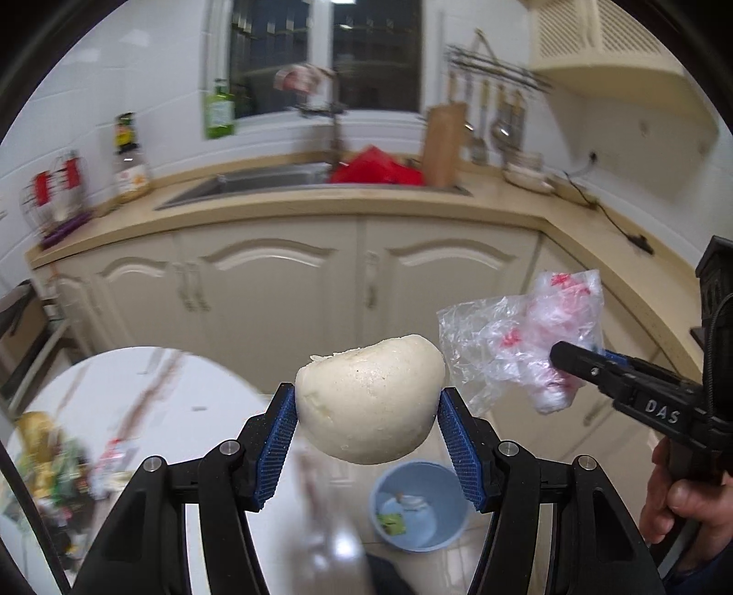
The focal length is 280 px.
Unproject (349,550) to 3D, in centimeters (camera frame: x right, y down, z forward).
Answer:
(-1.2, 17.2, 17.8)

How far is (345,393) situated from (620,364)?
0.14 m

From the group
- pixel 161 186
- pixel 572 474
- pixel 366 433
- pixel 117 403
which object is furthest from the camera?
pixel 161 186

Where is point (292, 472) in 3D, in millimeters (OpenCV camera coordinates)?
(-63, 129, 231)

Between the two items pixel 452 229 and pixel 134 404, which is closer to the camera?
pixel 134 404

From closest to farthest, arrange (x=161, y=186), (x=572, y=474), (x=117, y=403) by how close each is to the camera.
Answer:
(x=572, y=474) < (x=117, y=403) < (x=161, y=186)

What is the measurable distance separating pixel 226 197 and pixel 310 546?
0.69 m

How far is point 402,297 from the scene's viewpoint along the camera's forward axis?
72.5 cm

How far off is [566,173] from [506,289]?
0.78m

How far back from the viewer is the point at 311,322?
759 mm

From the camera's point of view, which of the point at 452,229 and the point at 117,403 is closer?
the point at 117,403

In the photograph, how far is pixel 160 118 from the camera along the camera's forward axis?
0.76m

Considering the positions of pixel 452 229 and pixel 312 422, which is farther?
pixel 452 229

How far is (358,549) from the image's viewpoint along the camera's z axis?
0.588ft

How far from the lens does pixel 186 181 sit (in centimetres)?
91.5

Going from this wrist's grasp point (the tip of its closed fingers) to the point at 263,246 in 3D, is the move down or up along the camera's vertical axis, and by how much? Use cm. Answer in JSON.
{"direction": "up", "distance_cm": 20.4}

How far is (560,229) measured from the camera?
0.52 meters

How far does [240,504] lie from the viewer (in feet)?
0.20

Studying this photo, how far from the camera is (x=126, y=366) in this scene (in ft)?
1.03

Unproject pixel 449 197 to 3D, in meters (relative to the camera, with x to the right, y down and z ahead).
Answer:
(0.187, -0.282, 0.606)

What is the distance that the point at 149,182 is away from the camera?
34.05 inches

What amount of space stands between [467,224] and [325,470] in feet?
1.88

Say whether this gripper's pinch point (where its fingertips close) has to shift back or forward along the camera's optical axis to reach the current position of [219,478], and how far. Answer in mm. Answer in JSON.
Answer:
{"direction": "back", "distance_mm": 68}

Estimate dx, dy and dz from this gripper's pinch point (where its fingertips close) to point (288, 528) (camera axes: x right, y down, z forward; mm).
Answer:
(-61, 128, 59)

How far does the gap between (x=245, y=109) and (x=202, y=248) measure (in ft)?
2.41

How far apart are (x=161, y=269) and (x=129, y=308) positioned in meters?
0.22

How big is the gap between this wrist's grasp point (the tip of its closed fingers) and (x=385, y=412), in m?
0.03
